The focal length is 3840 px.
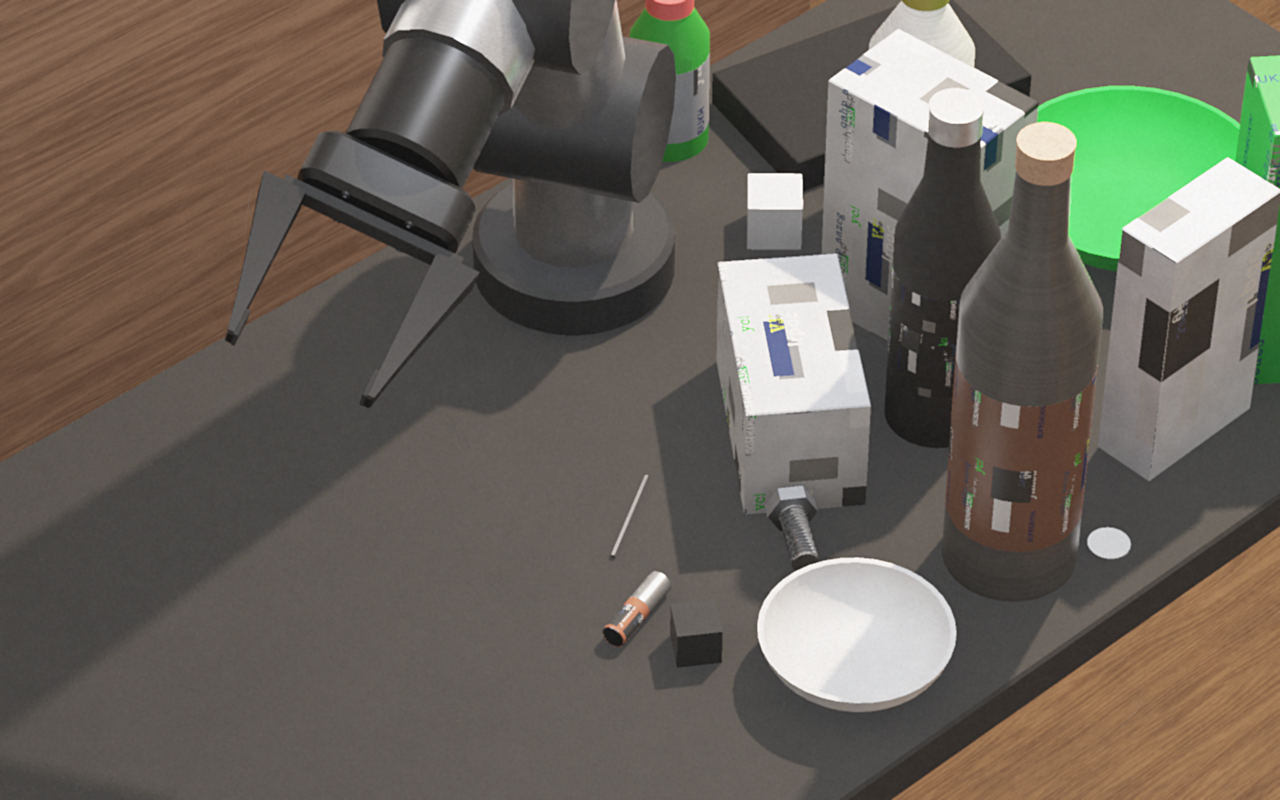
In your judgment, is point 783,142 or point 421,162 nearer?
point 421,162

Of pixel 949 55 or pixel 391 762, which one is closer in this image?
pixel 391 762

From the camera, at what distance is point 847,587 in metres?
2.127

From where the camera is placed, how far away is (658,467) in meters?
2.220

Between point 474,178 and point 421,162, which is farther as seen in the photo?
point 474,178

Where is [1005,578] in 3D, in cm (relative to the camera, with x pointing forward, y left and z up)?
(212.9, -20.2, -9.9)

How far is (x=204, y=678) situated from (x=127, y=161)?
1.705 feet

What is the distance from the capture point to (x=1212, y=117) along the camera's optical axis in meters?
2.391

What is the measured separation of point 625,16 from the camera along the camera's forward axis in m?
2.785

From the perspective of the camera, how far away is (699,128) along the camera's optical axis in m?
2.411

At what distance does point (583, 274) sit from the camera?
2.289 meters

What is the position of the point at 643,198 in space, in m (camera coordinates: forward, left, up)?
(2.257, -0.002, 0.118)

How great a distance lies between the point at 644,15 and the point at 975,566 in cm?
44.4

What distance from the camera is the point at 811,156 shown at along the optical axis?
2.382 m

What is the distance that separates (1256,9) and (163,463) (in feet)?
6.099

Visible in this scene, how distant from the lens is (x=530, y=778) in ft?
6.720

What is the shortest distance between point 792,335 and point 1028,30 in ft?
1.391

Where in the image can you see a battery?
[636,609]
